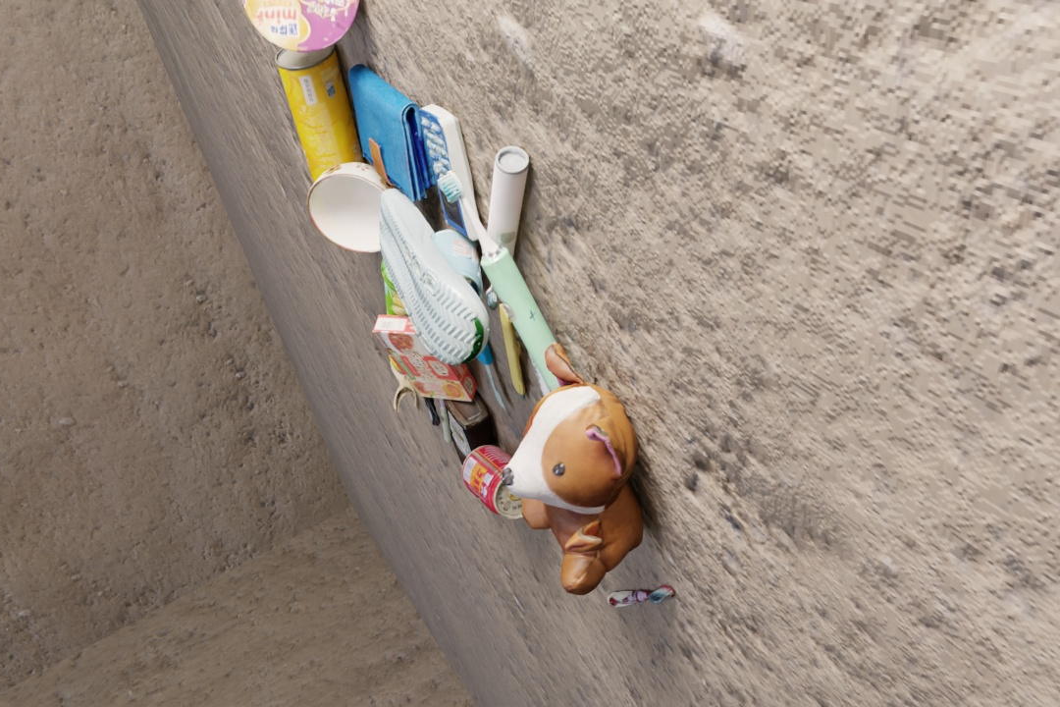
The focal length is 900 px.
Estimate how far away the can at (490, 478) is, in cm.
109.2
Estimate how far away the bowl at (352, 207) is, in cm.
105.4
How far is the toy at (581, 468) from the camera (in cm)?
76.4
